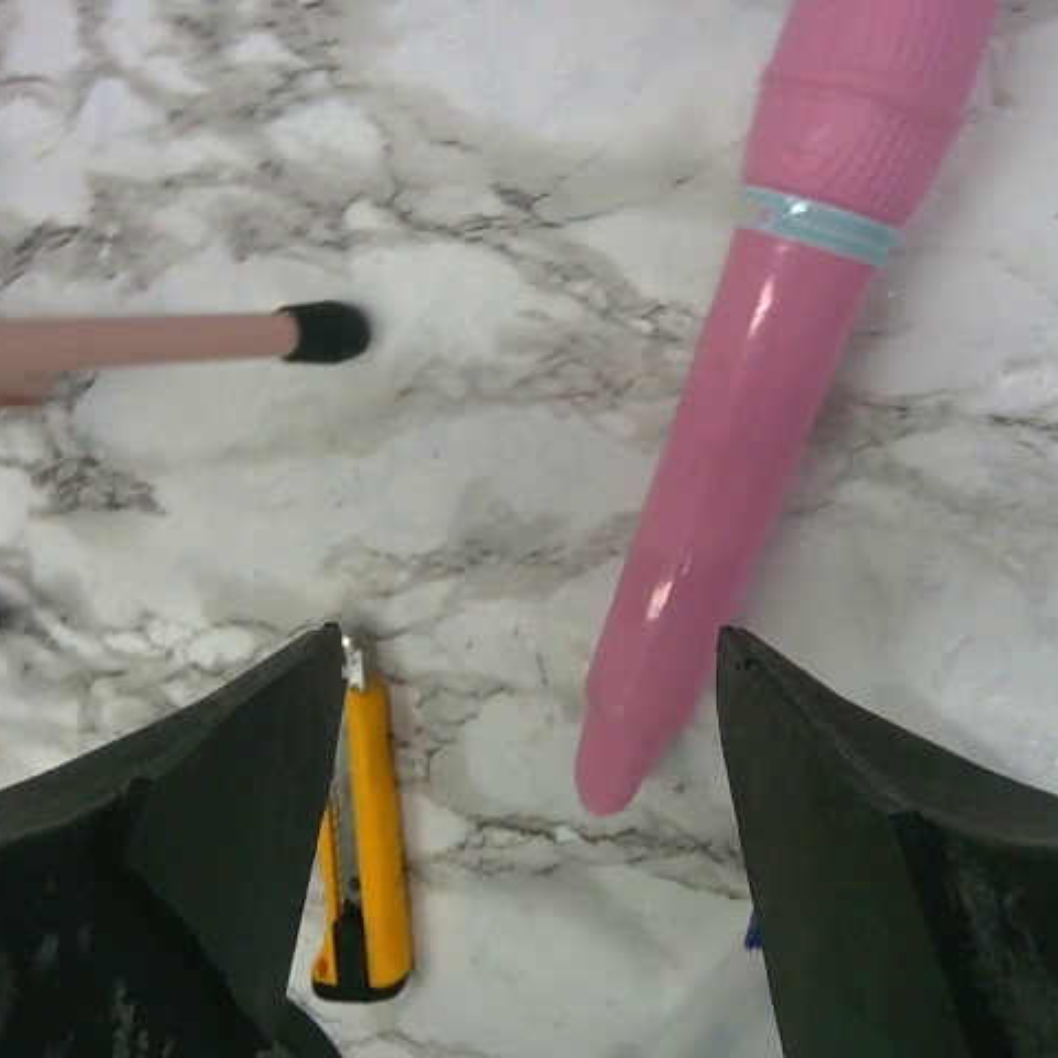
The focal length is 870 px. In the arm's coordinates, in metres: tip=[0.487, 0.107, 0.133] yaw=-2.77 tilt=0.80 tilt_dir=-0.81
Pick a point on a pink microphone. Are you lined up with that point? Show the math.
Pink microphone: at (869, 78)
Spot straight below the gripper: (656, 566)
Error right in the image ≈ 0.050 m
Error up in the image ≈ 0.106 m
Image right, in the arm's axes = (cos(yaw), sin(yaw)) = (cos(-2.77), sin(-2.77)) = (-0.932, -0.363)
Image up, in the arm's axes = (-sin(yaw), cos(yaw)) = (0.363, -0.932)
Move = error right · image right + error up · image up = 0.050 · (-0.932, -0.363) + 0.106 · (0.363, -0.932) = (-0.008, -0.117) m
Goal = tip + move = (0.487, 0.107) + (-0.008, -0.117) = (0.479, -0.010) m
Distance to move = √((-0.008)² + (-0.117)²) = 0.117 m
Lined up (within 0.02 m)? 0.117 ≥ 0.02, so no
